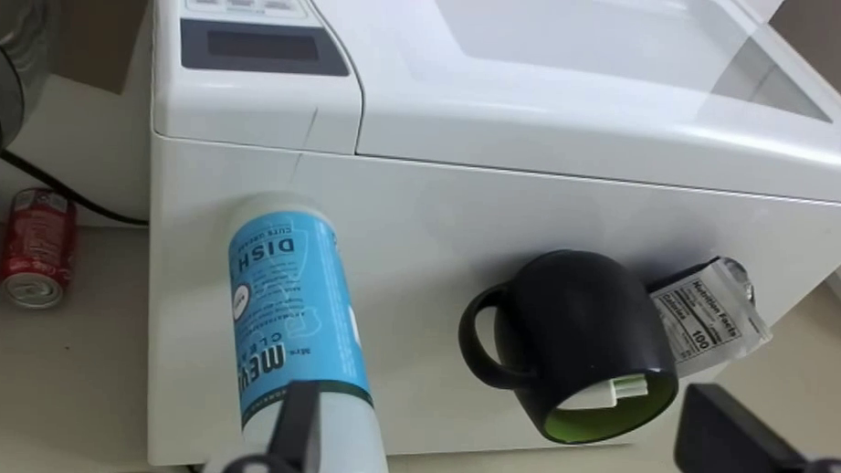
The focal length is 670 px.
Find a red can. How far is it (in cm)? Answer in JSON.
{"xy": [35, 270], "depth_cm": 63.6}
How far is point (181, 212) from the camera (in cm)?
36.7
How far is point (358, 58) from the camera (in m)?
0.36
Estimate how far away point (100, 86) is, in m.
0.62
